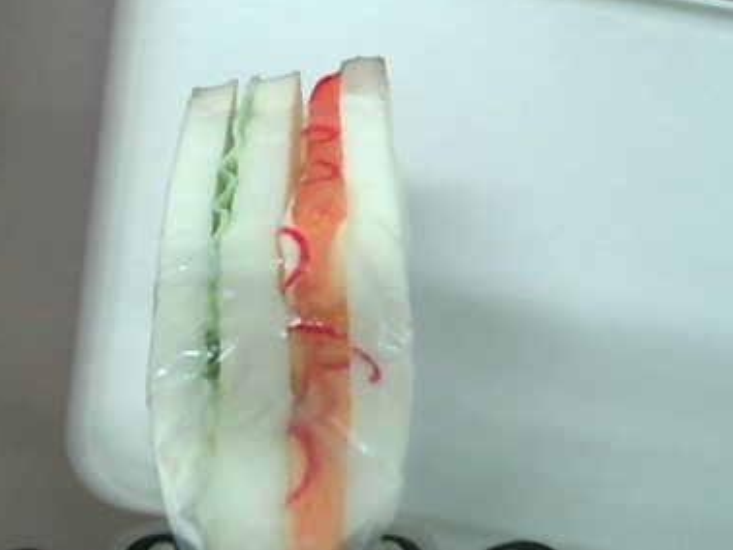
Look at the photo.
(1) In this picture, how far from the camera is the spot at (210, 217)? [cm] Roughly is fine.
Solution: 14 centimetres
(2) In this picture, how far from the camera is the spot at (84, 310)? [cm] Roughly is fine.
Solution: 34 centimetres
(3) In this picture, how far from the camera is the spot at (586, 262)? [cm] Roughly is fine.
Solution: 33 centimetres
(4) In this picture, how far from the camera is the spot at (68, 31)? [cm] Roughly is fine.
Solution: 32 centimetres
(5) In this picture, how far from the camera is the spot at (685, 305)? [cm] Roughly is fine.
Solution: 33 centimetres
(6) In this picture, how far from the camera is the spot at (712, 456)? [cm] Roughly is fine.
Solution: 34 centimetres
